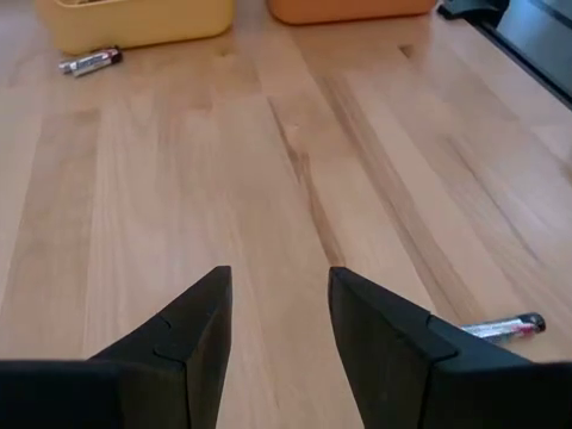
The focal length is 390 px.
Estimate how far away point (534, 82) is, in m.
0.33
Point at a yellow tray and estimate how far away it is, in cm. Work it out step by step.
Pixel: (136, 19)
Edge pixels: (47, 28), (229, 28)
Span in the image = 229 − 47 = 182 px
Actual span ≈ 17.2 cm
Distance from the camera = focal length × actual span / span in the image = 390 × 17.2 / 182 = 36.9 cm
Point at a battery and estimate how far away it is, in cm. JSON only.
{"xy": [503, 327], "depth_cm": 19.6}
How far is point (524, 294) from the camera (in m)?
0.21
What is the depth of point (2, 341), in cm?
20.3
